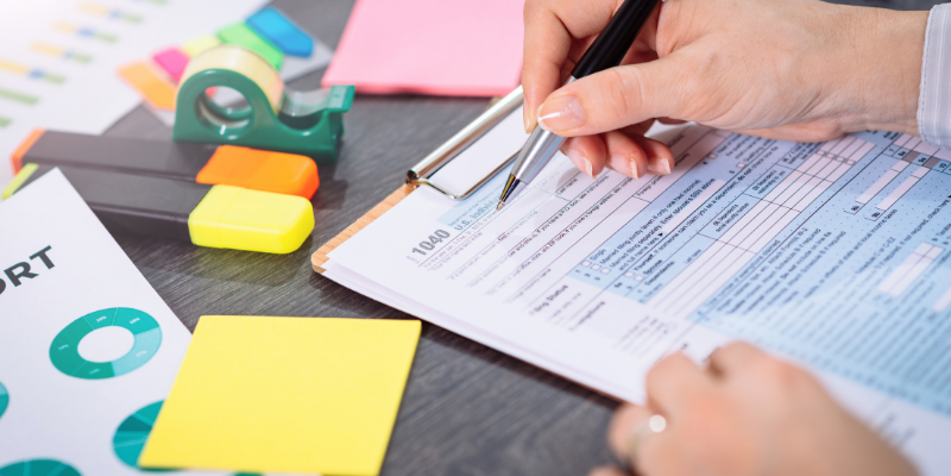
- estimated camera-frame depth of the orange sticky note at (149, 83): 16 in.
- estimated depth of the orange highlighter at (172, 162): 13 in.
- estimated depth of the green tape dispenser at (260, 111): 13 in.
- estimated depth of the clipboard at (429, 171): 13 in.
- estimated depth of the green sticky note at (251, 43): 16 in.
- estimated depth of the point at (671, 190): 12 in.
